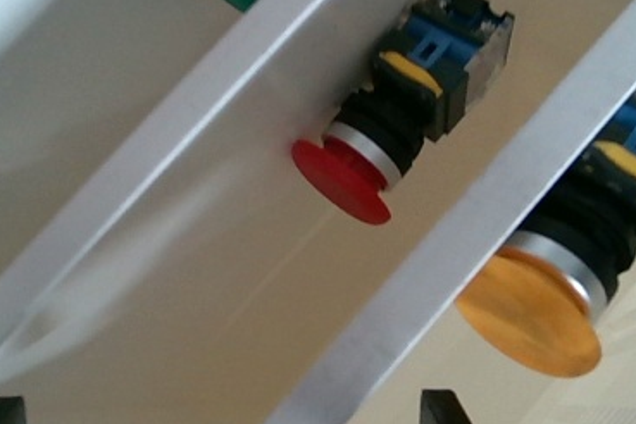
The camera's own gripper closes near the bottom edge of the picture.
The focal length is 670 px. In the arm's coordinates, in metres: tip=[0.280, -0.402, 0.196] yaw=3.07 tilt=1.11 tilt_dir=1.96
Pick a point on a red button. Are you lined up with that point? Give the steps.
Red button: pixel (342, 180)
Going straight down, the gripper lands at: (127, 292)
Error right in the picture ~ 0.067 m
Error up in the picture ~ 0.001 m
Picture right, in the arm's axes = (cos(yaw), sin(yaw)) = (cos(3.07), sin(3.07)) = (-0.997, 0.072)
Picture up, in the arm's axes = (-sin(yaw), cos(yaw)) = (-0.072, -0.997)
Move = error right * picture right + error up * picture up = 0.067 * (-0.997, 0.072) + 0.001 * (-0.072, -0.997) = (-0.067, 0.004) m
Goal = tip + move = (0.280, -0.402) + (-0.067, 0.004) = (0.213, -0.398) m
Length of the move = sqrt((-0.067)**2 + 0.004**2) = 0.067 m
Lined up (within 0.02 m)? 0.067 >= 0.02, so no
